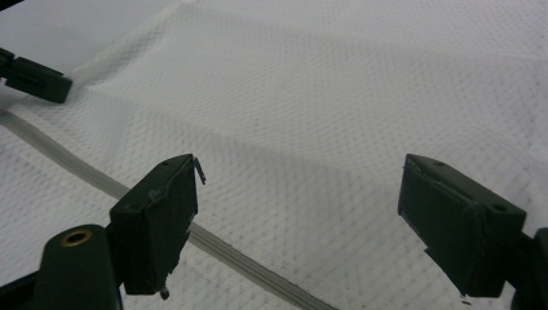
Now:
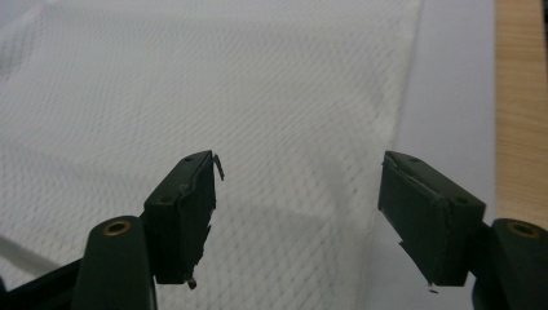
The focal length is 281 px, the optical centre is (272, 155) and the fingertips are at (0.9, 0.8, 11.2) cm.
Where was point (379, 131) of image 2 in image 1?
[536, 157]
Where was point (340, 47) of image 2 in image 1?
[484, 77]
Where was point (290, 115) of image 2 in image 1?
[433, 130]
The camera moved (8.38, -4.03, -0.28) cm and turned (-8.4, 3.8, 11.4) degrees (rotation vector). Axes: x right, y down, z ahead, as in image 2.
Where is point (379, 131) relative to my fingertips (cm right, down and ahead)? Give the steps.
Same point in image 1: (536, 157)
Lens distortion: small
With the camera's turn undone = (536, 157) rotated by (8.4, -3.8, -11.4) degrees = (500, 68)
Shift in x = 500 − 379 = 121 px
Pixels from centre = 500 − 272 = 228 px
Depth = (focal length × move right − pixels from centre × move ahead) / shift = (281 × 8.38 − 228 × (-0.28)) / 121 = (2354.78 − (-63.84)) / 121 = 2418.62 / 121 = 20.0 cm
Right of the camera = (x − centre x) × depth / focal length = (379 − 272) × 20.0 / 281 = 7.6 cm
Down from the camera = (y − centre y) × depth / focal length = (131 − 155) × 20.0 / 281 = -1.7 cm
Offset = (right, down, depth) − fingertips = (7.6, -1.7, 20.0) − (0.9, 0.8, 11.2) = (6.7, -2.5, 8.8) cm
Between the fingers? no
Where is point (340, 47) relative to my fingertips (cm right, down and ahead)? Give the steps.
Same point in image 1: (484, 77)
Lens distortion: small
With the camera's turn undone = (484, 77) rotated by (8.4, -3.8, -11.4) degrees = (445, -5)
Shift in x = 445 − 340 = 105 px
Pixels from centre = 445 − 272 = 173 px
Depth = (focal length × move right − pixels from centre × move ahead) / shift = (281 × 8.38 − 173 × (-0.28)) / 105 = (2354.78 − (-48.44)) / 105 = 2403.22 / 105 = 22.9 cm
Right of the camera = (x − centre x) × depth / focal length = (340 − 272) × 22.9 / 281 = 5.5 cm
Down from the camera = (y − centre y) × depth / focal length = (47 − 155) × 22.9 / 281 = -8.8 cm
Offset = (right, down, depth) − fingertips = (5.5, -8.8, 22.9) − (0.9, 0.8, 11.2) = (4.6, -9.6, 11.7) cm
Between the fingers? no
